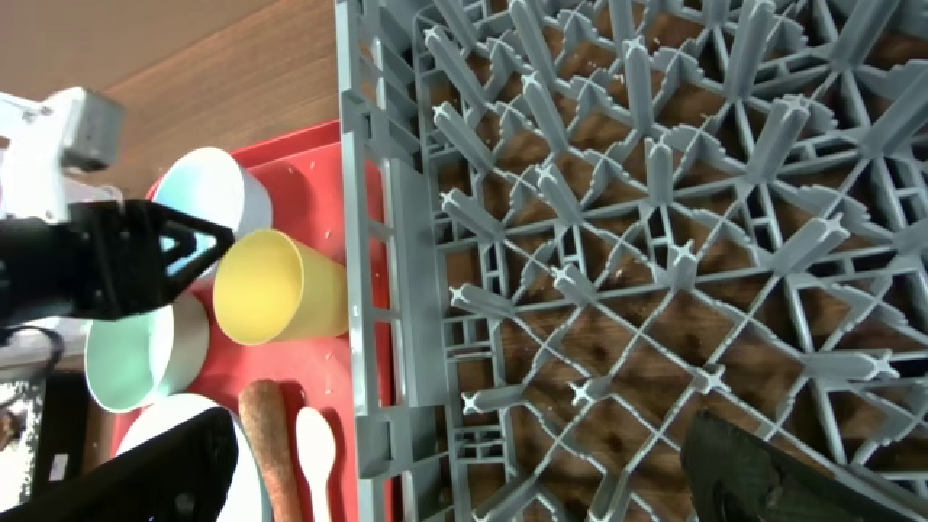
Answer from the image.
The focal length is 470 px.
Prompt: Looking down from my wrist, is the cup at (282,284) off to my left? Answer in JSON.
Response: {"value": true}

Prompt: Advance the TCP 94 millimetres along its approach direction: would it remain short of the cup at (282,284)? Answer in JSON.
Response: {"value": true}

